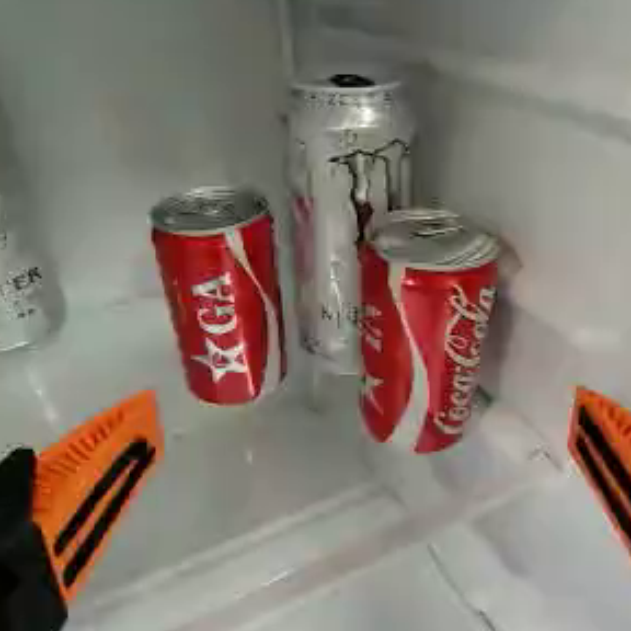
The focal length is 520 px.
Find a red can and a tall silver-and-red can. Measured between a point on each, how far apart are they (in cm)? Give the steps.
Red can: at (215, 239), depth ≈ 22.9 cm
Tall silver-and-red can: at (423, 261), depth ≈ 20.1 cm
Difference across the image ≈ 8.8 cm
Depth difference = 22.9 − 20.1 = 2.8 cm
Total distance = √(difference across the image² + depth difference²) = √(8.8² + 2.8²) = 9.2 cm
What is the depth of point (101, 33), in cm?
31.5
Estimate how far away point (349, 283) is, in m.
0.26
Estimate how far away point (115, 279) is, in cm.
37.9
